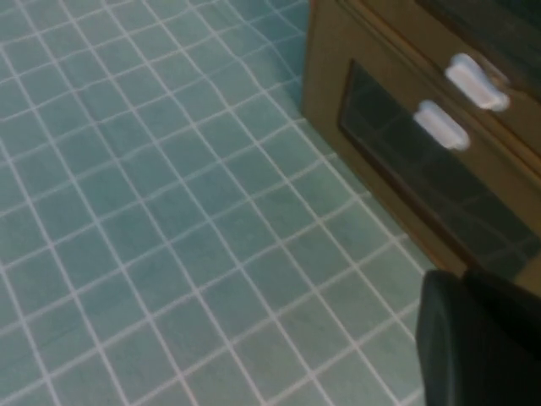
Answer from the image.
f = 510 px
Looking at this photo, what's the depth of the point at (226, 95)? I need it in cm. 50.9 centimetres
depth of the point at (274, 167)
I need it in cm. 46.4 centimetres
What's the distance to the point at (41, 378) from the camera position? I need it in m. 0.363 metres
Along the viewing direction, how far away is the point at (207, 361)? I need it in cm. 37.2 centimetres
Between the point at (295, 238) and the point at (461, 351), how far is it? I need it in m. 0.363 metres
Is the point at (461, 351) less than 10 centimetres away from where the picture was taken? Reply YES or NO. YES
